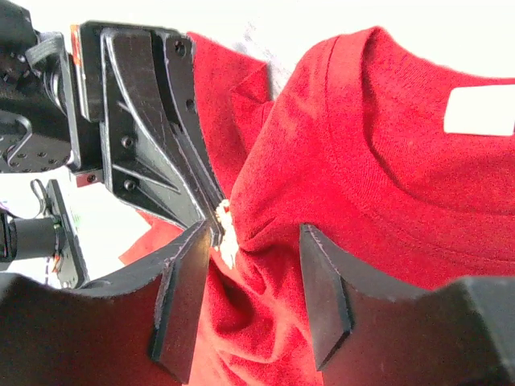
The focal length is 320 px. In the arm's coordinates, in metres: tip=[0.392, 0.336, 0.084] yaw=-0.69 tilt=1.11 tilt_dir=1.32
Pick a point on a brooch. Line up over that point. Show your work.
Brooch: at (227, 241)
Going straight down, the gripper lands at: (289, 228)
Offset right in the image ≈ -0.031 m
Offset up in the image ≈ -0.008 m
Image right, in the arm's axes = (cos(yaw), sin(yaw)) = (cos(-0.69), sin(-0.69)) = (0.771, -0.637)
Image up, in the arm's axes = (-sin(yaw), cos(yaw)) = (0.637, 0.771)
Move = offset right × image right + offset up × image up = -0.031 × (0.771, -0.637) + (-0.008) × (0.637, 0.771) = (-0.029, 0.014) m
Target = tip + move = (0.392, 0.336) + (-0.029, 0.014) = (0.363, 0.350) m
Length of the move = √((-0.029)² + 0.014²) = 0.032 m
Already lined up (within 0.02 m)? 0.032 ≥ 0.02, so no
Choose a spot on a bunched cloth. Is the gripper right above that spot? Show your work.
Bunched cloth: at (338, 161)
Going straight down, the gripper lands at: (289, 228)
Offset right in the image ≈ 0.021 m
Offset up in the image ≈ 0.037 m
Image right, in the arm's axes = (cos(yaw), sin(yaw)) = (cos(-0.69), sin(-0.69)) = (0.771, -0.637)
Image up, in the arm's axes = (-sin(yaw), cos(yaw)) = (0.637, 0.771)
Move = offset right × image right + offset up × image up = 0.021 × (0.771, -0.637) + 0.037 × (0.637, 0.771) = (0.040, 0.015) m
Target = tip + move = (0.392, 0.336) + (0.040, 0.015) = (0.432, 0.351) m
Length of the move = √(0.040² + 0.015²) = 0.043 m
Lined up (within 0.02 m)? 0.043 ≥ 0.02, so no
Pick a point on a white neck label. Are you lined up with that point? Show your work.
White neck label: at (480, 110)
Going straight down, the gripper lands at: (289, 228)
Offset right in the image ≈ 0.086 m
Offset up in the image ≈ 0.054 m
Image right, in the arm's axes = (cos(yaw), sin(yaw)) = (cos(-0.69), sin(-0.69)) = (0.771, -0.637)
Image up, in the arm's axes = (-sin(yaw), cos(yaw)) = (0.637, 0.771)
Move = offset right × image right + offset up × image up = 0.086 × (0.771, -0.637) + 0.054 × (0.637, 0.771) = (0.101, -0.013) m
Target = tip + move = (0.392, 0.336) + (0.101, -0.013) = (0.493, 0.323) m
Length of the move = √(0.101² + (-0.013)²) = 0.102 m
Lined up (within 0.02 m)? 0.102 ≥ 0.02, so no
